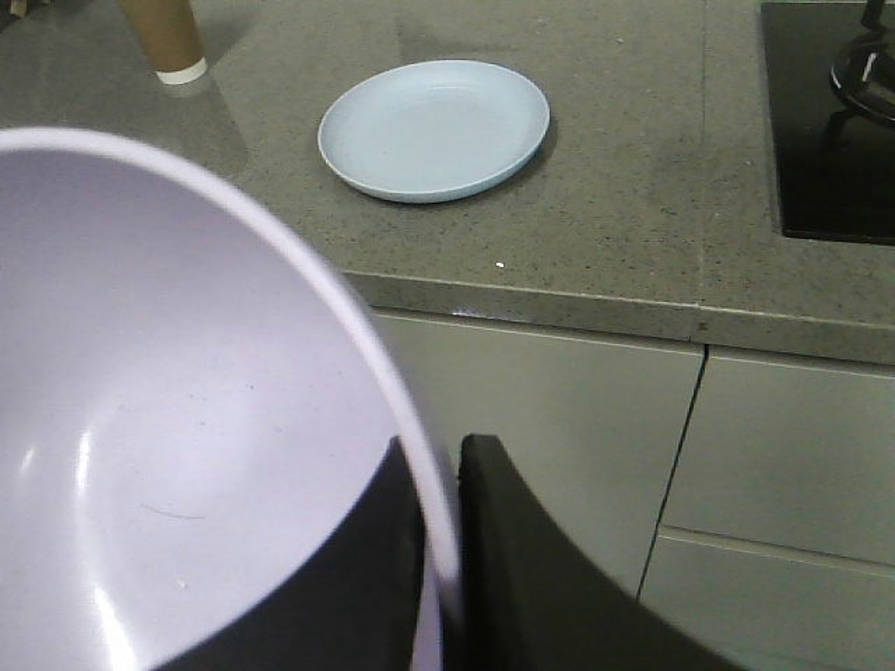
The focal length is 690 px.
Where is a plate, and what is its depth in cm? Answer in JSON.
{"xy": [434, 132], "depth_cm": 69.3}
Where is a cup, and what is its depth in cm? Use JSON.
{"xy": [162, 24], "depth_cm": 77.4}
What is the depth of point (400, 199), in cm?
61.2
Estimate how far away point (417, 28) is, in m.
0.869
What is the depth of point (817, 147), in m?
0.621
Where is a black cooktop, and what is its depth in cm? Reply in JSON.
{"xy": [834, 150], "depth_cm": 61.5}
